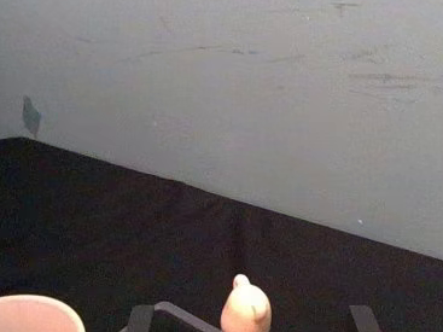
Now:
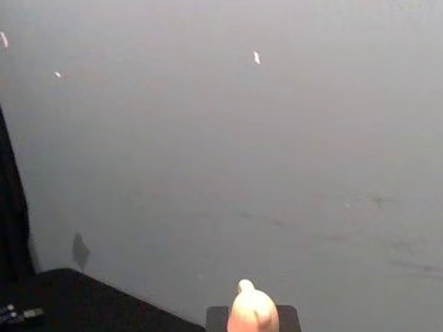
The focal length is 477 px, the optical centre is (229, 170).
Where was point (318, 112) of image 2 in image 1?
out of view
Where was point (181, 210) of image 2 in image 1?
[132, 52]
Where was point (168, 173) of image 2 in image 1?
[116, 10]
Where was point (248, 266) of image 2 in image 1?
[204, 104]
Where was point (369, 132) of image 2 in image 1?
out of view
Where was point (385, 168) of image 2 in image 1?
out of view
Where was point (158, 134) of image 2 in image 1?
out of view
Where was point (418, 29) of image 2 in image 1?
out of view
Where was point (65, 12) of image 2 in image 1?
out of view
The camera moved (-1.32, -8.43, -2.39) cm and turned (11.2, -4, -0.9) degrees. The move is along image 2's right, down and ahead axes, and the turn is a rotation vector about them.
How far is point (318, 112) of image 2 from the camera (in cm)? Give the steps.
Match in image 1: out of view, so can't triangulate
Depth ~ 45.7 cm
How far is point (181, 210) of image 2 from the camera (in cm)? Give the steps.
Match in image 1: (132, 52)
Lens distortion: small
Without the rotation = (132, 52) rotated by (-11.2, 4, 0.9) degrees = (170, 147)
Parallax in y = 147 - 210 = -63 px
Pixels from centre = 147 - 170 = -23 px
Depth = (focal length * move down - pixels from centre * move ahead) / parallax = (477 * (-8.43) - (-23) * (-2.39)) / (-63) = (-4021.11 - 54.97) / (-63) = -4076.08 / (-63) = 64.7 cm
